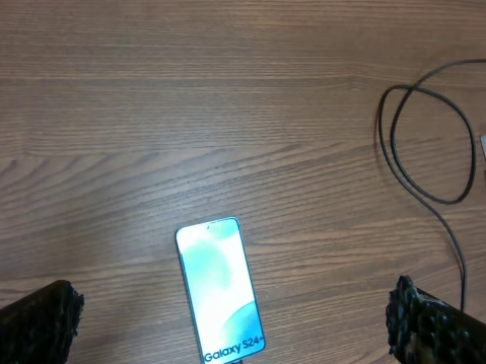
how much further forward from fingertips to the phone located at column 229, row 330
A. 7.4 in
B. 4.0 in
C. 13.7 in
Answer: A.
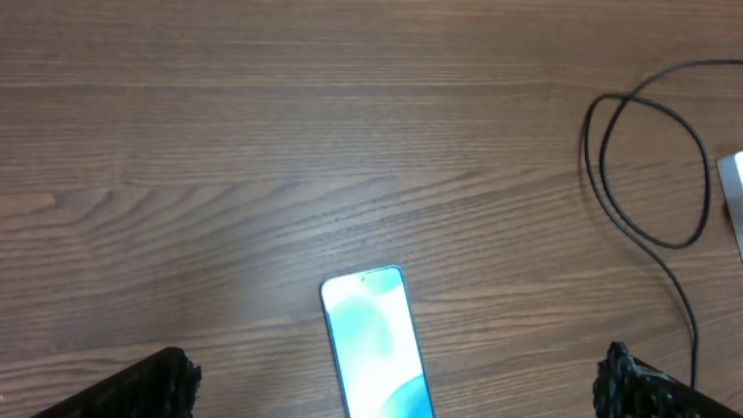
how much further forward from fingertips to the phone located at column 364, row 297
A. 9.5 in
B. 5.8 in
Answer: A.
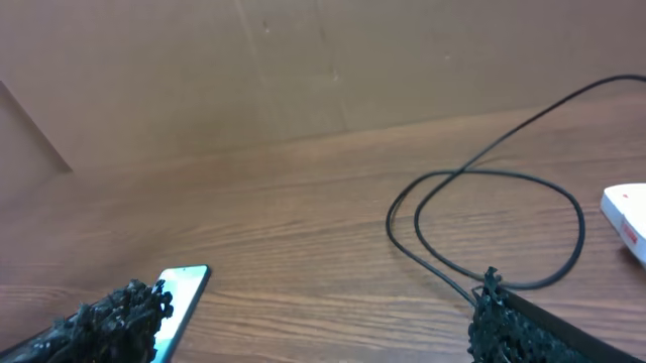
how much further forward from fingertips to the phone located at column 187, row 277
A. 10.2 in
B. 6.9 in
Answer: A.
